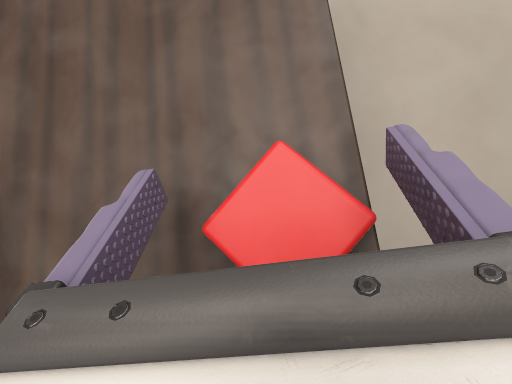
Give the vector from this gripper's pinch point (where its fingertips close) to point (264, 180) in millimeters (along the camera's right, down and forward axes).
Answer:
(-1, 6, 21)

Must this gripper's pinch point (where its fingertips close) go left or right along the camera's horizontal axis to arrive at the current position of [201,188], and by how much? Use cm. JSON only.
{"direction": "left", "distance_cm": 3.8}

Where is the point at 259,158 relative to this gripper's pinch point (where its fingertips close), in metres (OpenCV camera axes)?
(-0.003, -0.007, 0.032)

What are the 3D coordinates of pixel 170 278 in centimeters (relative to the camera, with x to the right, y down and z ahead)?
(-1.9, 2.0, 7.0)

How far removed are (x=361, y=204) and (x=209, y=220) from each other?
8.3 cm

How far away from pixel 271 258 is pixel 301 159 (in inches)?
2.22

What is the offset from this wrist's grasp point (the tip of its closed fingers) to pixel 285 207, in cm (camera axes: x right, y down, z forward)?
(1.0, 2.1, 1.6)

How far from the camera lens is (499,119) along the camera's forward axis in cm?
89.2

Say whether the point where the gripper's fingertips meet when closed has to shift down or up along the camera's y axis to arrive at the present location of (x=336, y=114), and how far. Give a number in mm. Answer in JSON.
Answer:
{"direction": "up", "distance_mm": 33}

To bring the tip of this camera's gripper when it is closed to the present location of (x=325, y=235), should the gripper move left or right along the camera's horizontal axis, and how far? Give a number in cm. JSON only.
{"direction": "right", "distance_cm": 3.1}

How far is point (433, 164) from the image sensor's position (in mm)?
105

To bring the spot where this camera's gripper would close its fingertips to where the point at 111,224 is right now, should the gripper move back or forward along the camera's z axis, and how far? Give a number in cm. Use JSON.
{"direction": "back", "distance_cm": 3.2}

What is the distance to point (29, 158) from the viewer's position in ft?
0.71

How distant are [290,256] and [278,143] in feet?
0.21

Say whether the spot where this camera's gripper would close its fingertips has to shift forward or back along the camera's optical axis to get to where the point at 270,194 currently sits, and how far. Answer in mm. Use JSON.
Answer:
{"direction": "forward", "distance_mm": 19}

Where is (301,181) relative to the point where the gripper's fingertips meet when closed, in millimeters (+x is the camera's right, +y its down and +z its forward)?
(19, 7, 17)

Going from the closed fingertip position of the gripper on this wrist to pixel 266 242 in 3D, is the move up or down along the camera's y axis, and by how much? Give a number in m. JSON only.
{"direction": "down", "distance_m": 0.040}

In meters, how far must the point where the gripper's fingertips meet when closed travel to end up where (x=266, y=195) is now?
0.02

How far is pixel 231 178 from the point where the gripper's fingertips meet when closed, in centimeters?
3.9

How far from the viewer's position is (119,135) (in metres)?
0.20
